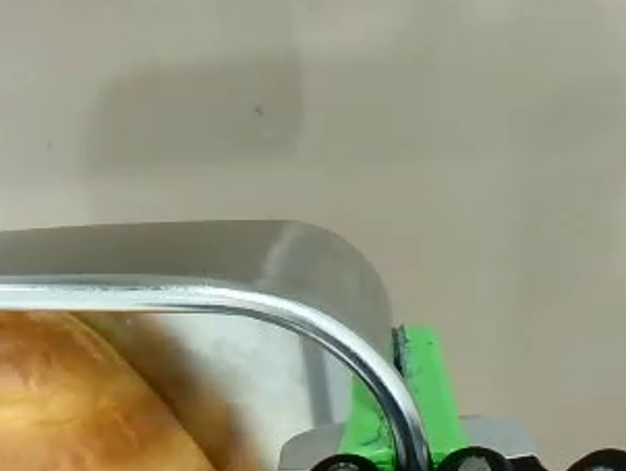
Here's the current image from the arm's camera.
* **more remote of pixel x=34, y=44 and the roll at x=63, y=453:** pixel x=34, y=44
